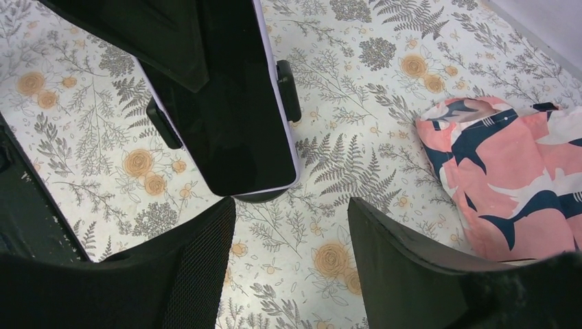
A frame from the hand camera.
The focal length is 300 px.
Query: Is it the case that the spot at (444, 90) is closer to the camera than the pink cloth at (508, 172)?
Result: nope
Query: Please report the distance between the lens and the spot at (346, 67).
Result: 45cm
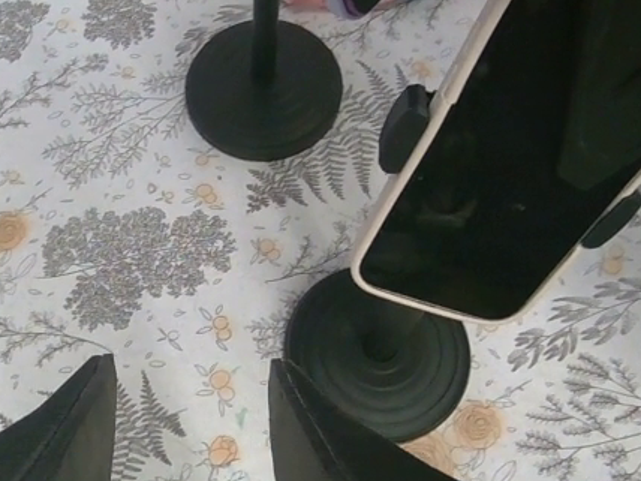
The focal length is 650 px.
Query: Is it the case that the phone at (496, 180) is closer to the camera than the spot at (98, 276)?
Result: yep
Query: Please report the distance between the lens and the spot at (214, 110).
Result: 45cm
